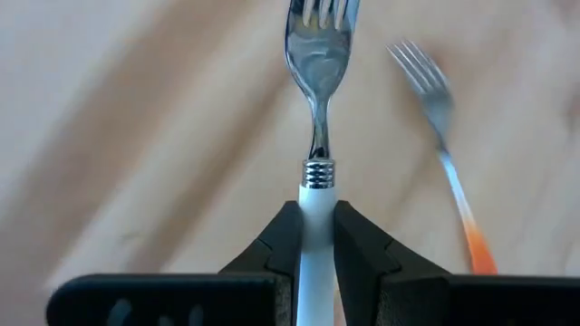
Seen from the camera, the white-handled fork seen at (x=316, y=172) lies at a depth of 96mm.
Seen from the camera, point (x=267, y=135) lies at a depth of 167mm.
Seen from the camera, point (x=99, y=148) lies at a depth of 151mm.
